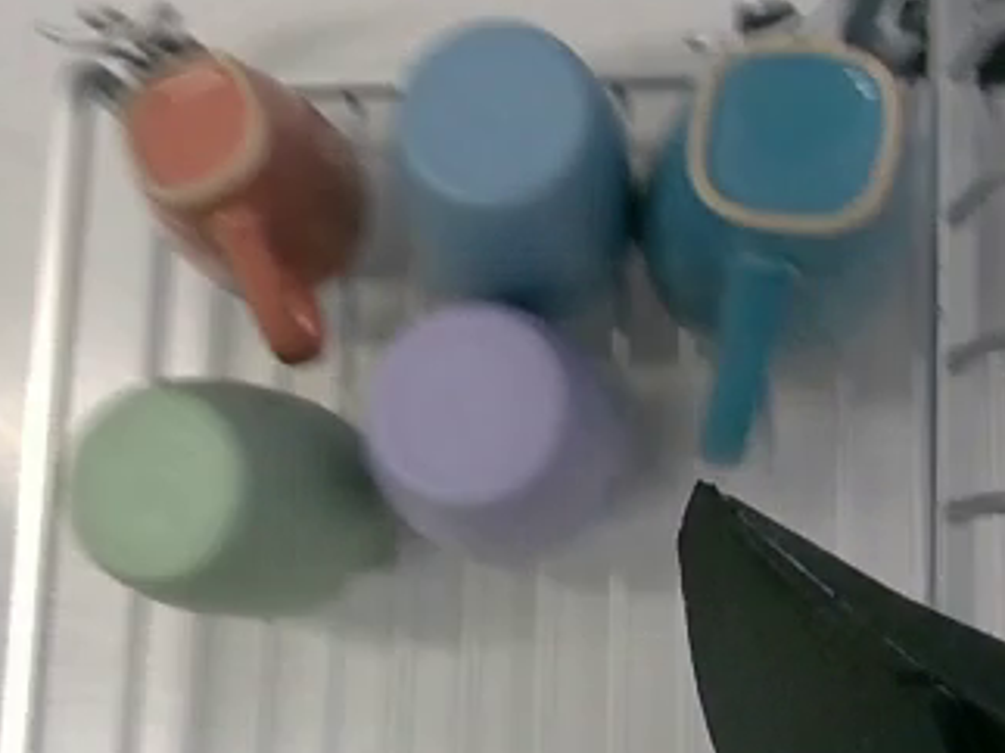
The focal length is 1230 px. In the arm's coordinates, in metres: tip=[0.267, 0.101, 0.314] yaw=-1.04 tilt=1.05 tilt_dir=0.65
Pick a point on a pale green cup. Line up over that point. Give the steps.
Pale green cup: pixel (225, 499)
Where the gripper would land: (505, 548)
Gap right in the picture ~ -0.068 m
Gap up in the picture ~ 0.012 m
Picture right, in the arm's axes = (cos(yaw), sin(yaw)) = (cos(-1.04), sin(-1.04)) = (0.506, -0.862)
Picture up, in the arm's axes = (-sin(yaw), cos(yaw)) = (0.862, 0.506)
Move = gap right * picture right + gap up * picture up = -0.068 * (0.506, -0.862) + 0.012 * (0.862, 0.506) = (-0.024, 0.065) m
New position = tip + move = (0.267, 0.101) + (-0.024, 0.065) = (0.243, 0.166) m
Distance to move = sqrt((-0.024)**2 + 0.065**2) = 0.069 m
Lined up already (within 0.02 m)? 0.069 >= 0.02, so no
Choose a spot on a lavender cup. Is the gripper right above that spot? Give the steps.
Lavender cup: pixel (493, 424)
Where the gripper would land: (505, 548)
Gap right in the picture ~ 0.002 m
Gap up in the picture ~ 0.030 m
Picture right, in the arm's axes = (cos(yaw), sin(yaw)) = (cos(-1.04), sin(-1.04)) = (0.506, -0.862)
Picture up, in the arm's axes = (-sin(yaw), cos(yaw)) = (0.862, 0.506)
Move = gap right * picture right + gap up * picture up = 0.002 * (0.506, -0.862) + 0.030 * (0.862, 0.506) = (0.027, 0.013) m
New position = tip + move = (0.267, 0.101) + (0.027, 0.013) = (0.294, 0.114) m
Distance to move = sqrt(0.027**2 + 0.013**2) = 0.030 m
Lined up (within 0.02 m)? 0.030 >= 0.02, so no
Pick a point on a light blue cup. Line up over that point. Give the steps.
Light blue cup: pixel (770, 222)
Where the gripper would land: (505, 548)
Gap right in the picture ~ 0.071 m
Gap up in the picture ~ 0.079 m
Picture right, in the arm's axes = (cos(yaw), sin(yaw)) = (cos(-1.04), sin(-1.04)) = (0.506, -0.862)
Picture up, in the arm's axes = (-sin(yaw), cos(yaw)) = (0.862, 0.506)
Move = gap right * picture right + gap up * picture up = 0.071 * (0.506, -0.862) + 0.079 * (0.862, 0.506) = (0.104, -0.021) m
New position = tip + move = (0.267, 0.101) + (0.104, -0.021) = (0.371, 0.080) m
Distance to move = sqrt(0.104**2 + (-0.021)**2) = 0.106 m
Lined up already (within 0.02 m)? 0.106 >= 0.02, so no
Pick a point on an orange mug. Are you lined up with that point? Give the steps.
Orange mug: pixel (253, 182)
Where the gripper would land: (505, 548)
Gap right in the picture ~ -0.070 m
Gap up in the picture ~ 0.105 m
Picture right, in the arm's axes = (cos(yaw), sin(yaw)) = (cos(-1.04), sin(-1.04)) = (0.506, -0.862)
Picture up, in the arm's axes = (-sin(yaw), cos(yaw)) = (0.862, 0.506)
Move = gap right * picture right + gap up * picture up = -0.070 * (0.506, -0.862) + 0.105 * (0.862, 0.506) = (0.055, 0.113) m
New position = tip + move = (0.267, 0.101) + (0.055, 0.113) = (0.322, 0.214) m
Distance to move = sqrt(0.055**2 + 0.113**2) = 0.126 m
Lined up (within 0.02 m)? 0.126 >= 0.02, so no
